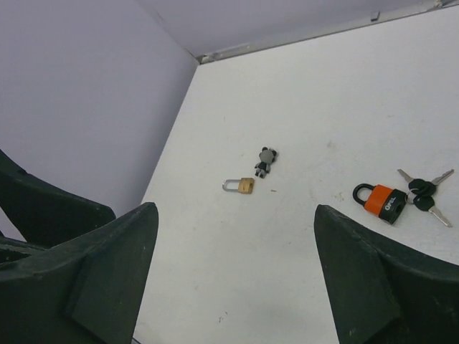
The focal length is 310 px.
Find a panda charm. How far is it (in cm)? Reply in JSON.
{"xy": [267, 154], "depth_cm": 59.3}
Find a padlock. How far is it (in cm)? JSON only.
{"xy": [384, 204], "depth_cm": 41.9}
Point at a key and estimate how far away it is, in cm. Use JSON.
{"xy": [424, 203], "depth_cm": 40.6}
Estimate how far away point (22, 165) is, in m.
0.642
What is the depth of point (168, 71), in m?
0.905
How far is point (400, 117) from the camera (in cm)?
48.1
